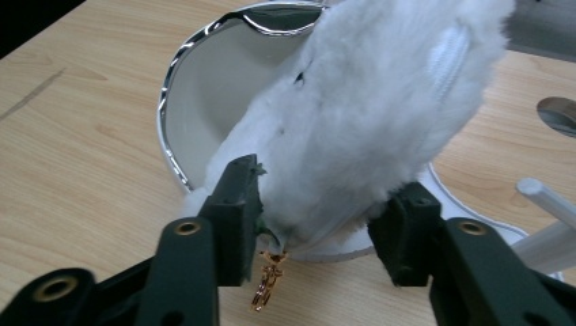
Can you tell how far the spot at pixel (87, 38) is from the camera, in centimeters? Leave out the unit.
33.4
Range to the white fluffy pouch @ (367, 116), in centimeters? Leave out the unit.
6.7
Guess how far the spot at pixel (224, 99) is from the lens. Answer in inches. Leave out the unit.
6.8
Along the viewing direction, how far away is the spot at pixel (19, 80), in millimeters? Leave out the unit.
296
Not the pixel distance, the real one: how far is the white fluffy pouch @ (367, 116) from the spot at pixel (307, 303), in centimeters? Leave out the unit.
14.9
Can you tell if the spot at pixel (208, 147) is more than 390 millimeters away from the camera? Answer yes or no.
No.
